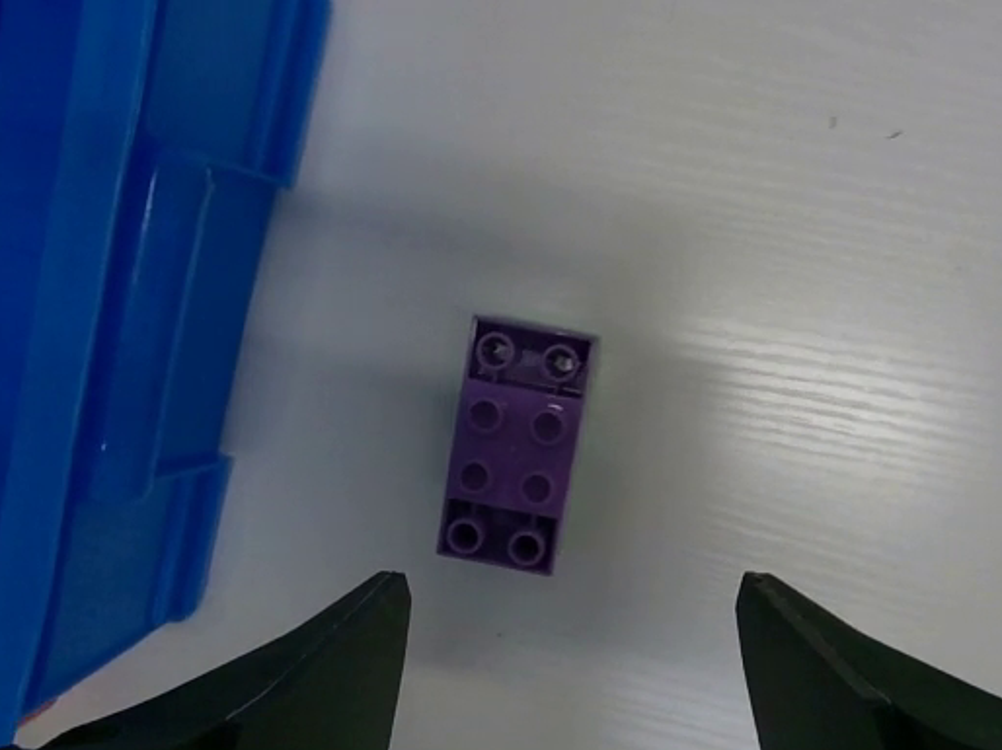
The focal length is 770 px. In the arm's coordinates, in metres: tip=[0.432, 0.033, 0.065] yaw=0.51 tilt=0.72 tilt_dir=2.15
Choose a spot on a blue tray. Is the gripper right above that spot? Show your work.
Blue tray: at (131, 131)
Going straight down, the gripper lands at: (590, 514)
Gap right in the image ≈ -0.076 m
Gap up in the image ≈ 0.084 m
Image right, in the arm's axes = (cos(yaw), sin(yaw)) = (cos(0.51), sin(0.51)) = (0.873, 0.488)
Image up, in the arm's axes = (-sin(yaw), cos(yaw)) = (-0.488, 0.873)
Move = gap right · image right + gap up · image up = -0.076 · (0.873, 0.488) + 0.084 · (-0.488, 0.873) = (-0.107, 0.036) m
Target = tip + move = (0.432, 0.033) + (-0.107, 0.036) = (0.325, 0.069) m
Length of the move = √((-0.107)² + 0.036²) = 0.113 m
Lined up (within 0.02 m)? 0.113 ≥ 0.02, so no
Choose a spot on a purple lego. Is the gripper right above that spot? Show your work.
Purple lego: at (525, 380)
Going straight down, the gripper lands at: (590, 514)
Gap right in the image ≈ -0.015 m
Gap up in the image ≈ 0.039 m
Image right, in the arm's axes = (cos(yaw), sin(yaw)) = (cos(0.51), sin(0.51)) = (0.873, 0.488)
Image up, in the arm's axes = (-sin(yaw), cos(yaw)) = (-0.488, 0.873)
Move = gap right · image right + gap up · image up = -0.015 · (0.873, 0.488) + 0.039 · (-0.488, 0.873) = (-0.032, 0.027) m
Target = tip + move = (0.432, 0.033) + (-0.032, 0.027) = (0.400, 0.060) m
Length of the move = √((-0.032)² + 0.027²) = 0.042 m
Lined up (within 0.02 m)? 0.042 ≥ 0.02, so no
